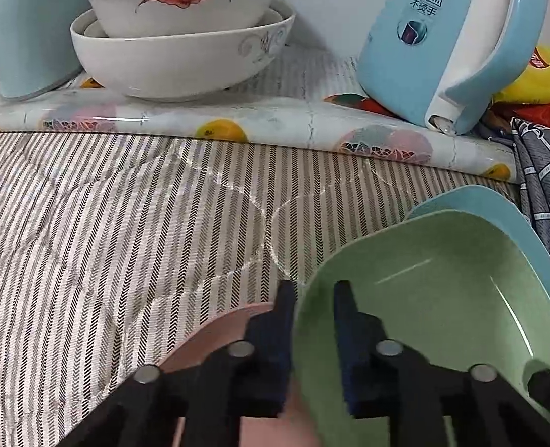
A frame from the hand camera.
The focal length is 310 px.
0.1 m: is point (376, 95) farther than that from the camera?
Yes
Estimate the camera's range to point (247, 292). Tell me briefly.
Maybe 0.167 m.
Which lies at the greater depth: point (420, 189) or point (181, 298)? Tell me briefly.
It would be point (420, 189).
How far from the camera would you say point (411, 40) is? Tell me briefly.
Point (411, 40) sits about 0.207 m away.
